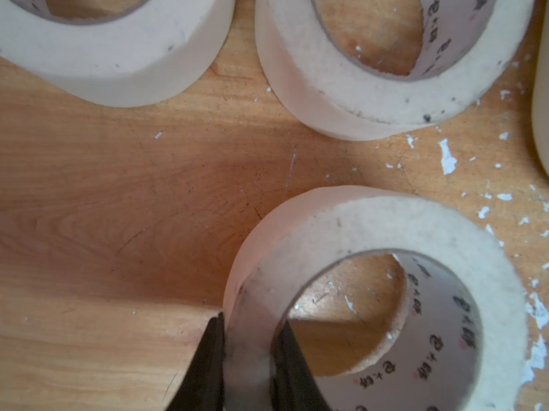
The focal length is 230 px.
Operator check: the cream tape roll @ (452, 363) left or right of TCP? From what I can see, right.
